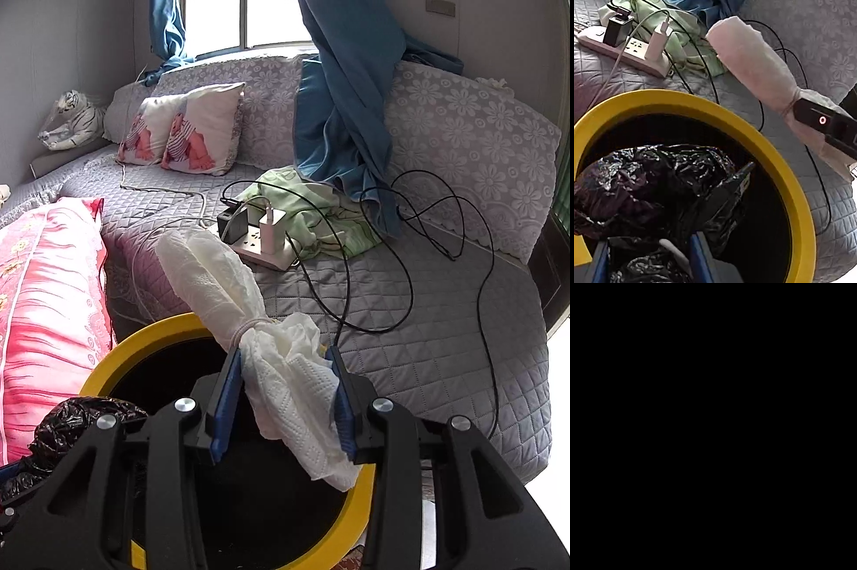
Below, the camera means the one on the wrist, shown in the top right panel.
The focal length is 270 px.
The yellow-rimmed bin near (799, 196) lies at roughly 31 cm from the camera.
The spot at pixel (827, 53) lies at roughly 85 cm from the camera.
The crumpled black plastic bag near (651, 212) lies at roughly 13 cm from the camera.
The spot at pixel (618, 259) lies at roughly 11 cm from the camera.
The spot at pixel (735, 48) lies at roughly 20 cm from the camera.
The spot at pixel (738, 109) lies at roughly 58 cm from the camera.
